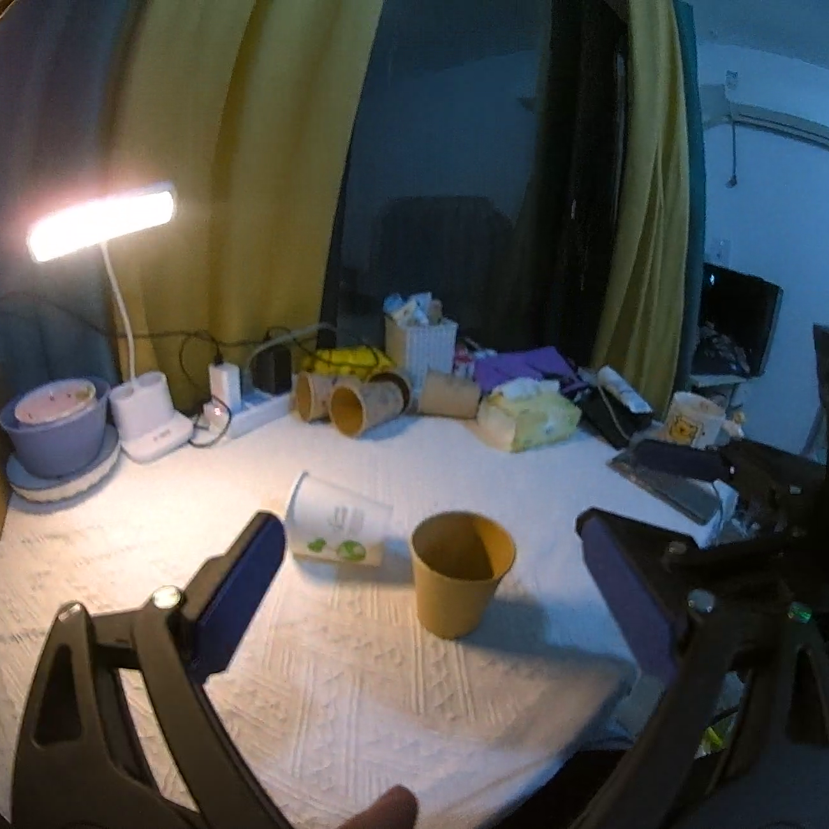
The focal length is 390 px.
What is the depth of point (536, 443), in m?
0.510
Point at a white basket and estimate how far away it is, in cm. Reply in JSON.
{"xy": [418, 349], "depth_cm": 62.5}
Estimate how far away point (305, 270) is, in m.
0.524
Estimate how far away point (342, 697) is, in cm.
19.7
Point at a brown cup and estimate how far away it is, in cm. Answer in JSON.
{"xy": [463, 553], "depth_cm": 28.2}
